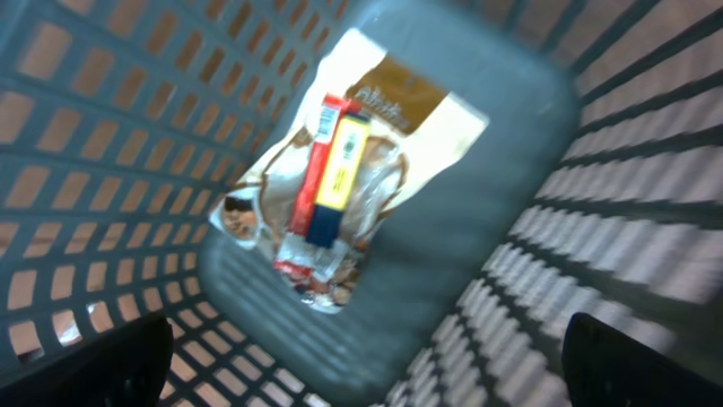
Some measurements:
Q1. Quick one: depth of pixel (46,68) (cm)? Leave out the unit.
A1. 17.0

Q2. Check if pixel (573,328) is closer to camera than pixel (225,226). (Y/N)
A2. Y

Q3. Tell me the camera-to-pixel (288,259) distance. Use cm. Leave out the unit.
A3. 31.8

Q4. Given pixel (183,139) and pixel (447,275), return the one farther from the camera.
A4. pixel (447,275)

